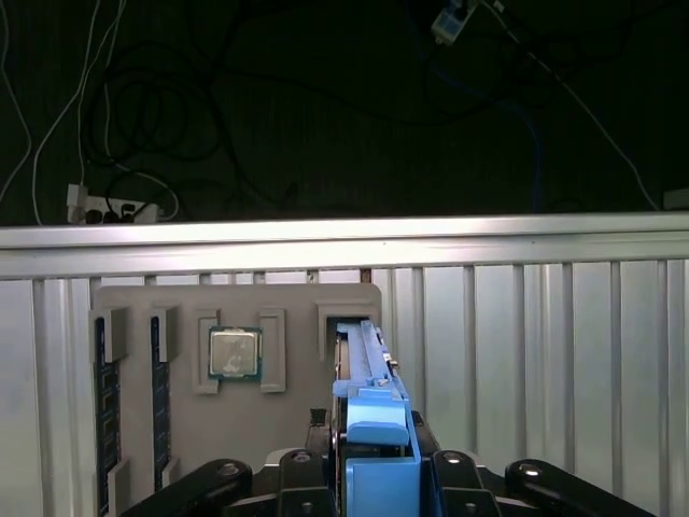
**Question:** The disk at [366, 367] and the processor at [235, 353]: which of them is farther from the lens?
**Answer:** processor

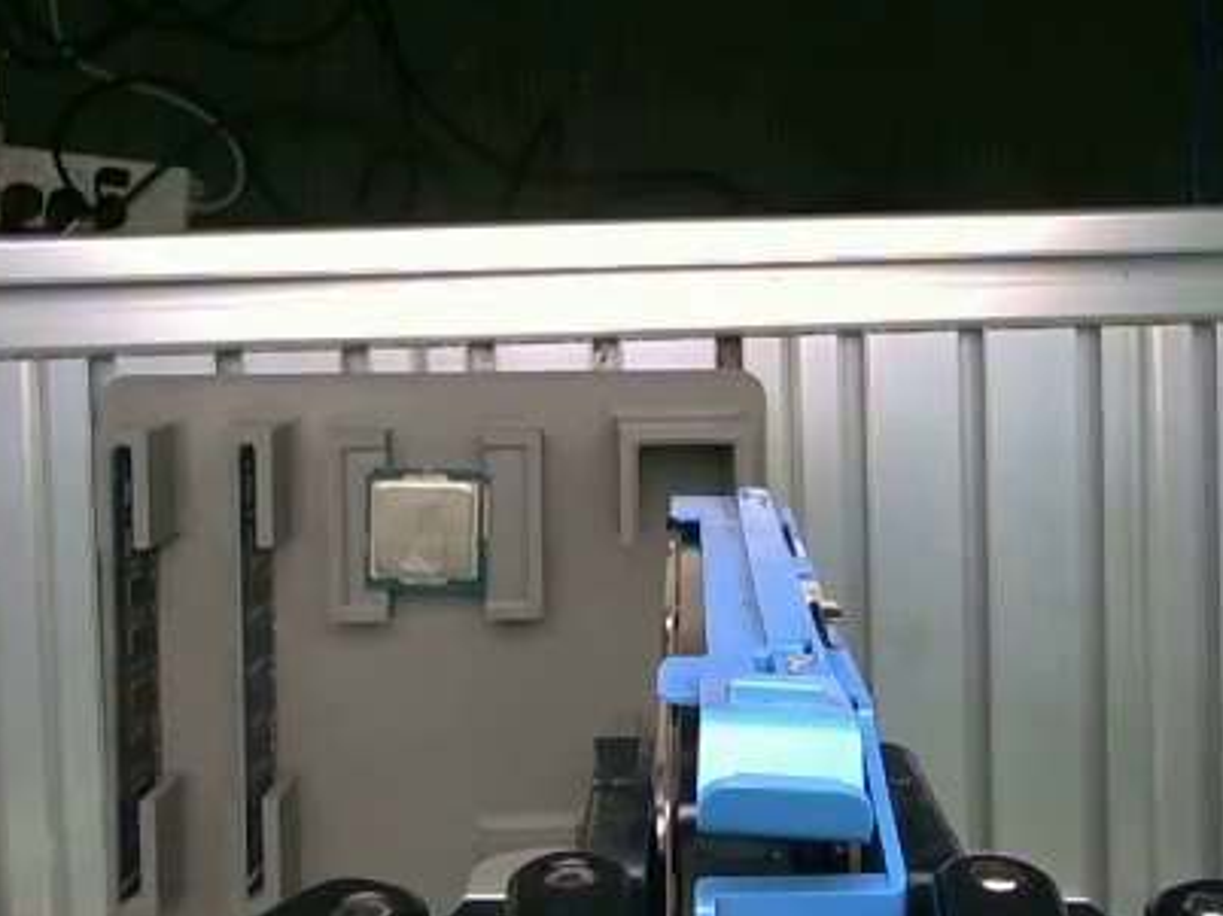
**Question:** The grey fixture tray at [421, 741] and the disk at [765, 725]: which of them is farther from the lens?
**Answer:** grey fixture tray

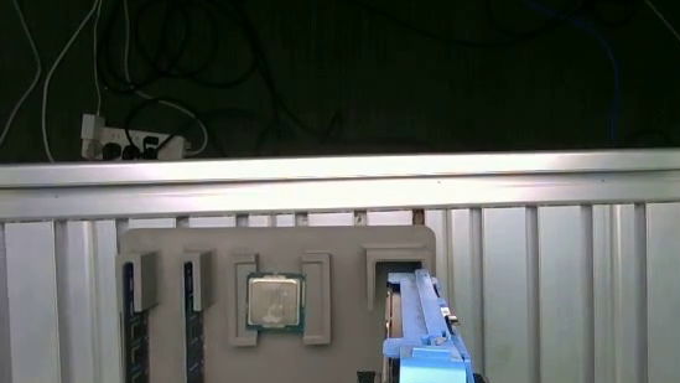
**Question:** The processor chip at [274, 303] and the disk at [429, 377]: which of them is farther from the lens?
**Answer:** processor chip

